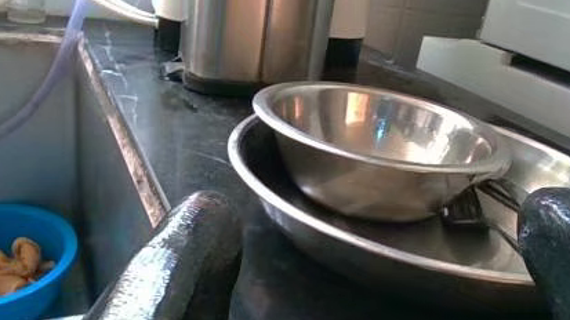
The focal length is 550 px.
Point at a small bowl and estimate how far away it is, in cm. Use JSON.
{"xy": [418, 151], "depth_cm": 27.9}
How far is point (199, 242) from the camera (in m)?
0.080
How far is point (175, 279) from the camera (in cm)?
7.1
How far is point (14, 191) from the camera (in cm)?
51.5
